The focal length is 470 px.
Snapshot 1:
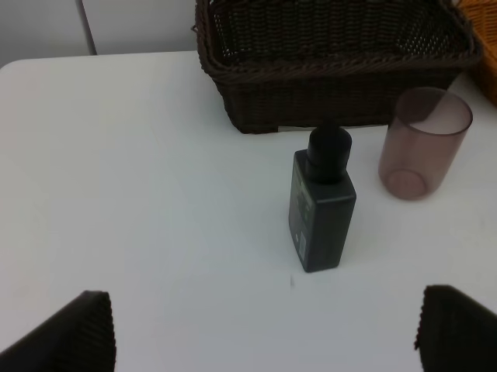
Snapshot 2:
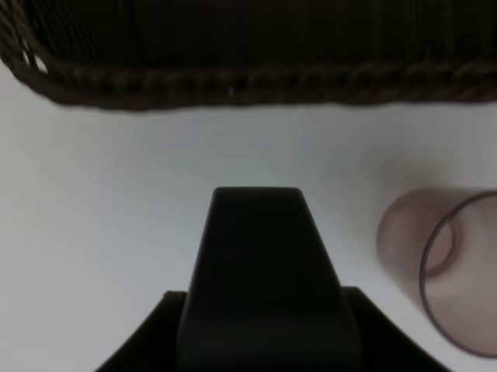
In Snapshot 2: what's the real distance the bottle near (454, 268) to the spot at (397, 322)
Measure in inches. 2.1 inches
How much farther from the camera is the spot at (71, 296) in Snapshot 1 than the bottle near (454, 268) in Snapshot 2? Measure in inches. 6.7 inches
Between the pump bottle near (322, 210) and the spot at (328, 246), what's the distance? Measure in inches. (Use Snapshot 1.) 2.2 inches
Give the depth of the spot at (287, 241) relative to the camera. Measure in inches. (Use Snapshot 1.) 17.9 inches
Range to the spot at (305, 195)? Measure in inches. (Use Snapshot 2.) 10.7 inches
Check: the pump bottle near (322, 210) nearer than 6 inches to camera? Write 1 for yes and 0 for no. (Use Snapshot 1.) 0
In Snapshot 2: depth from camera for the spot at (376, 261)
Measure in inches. 10.8 inches
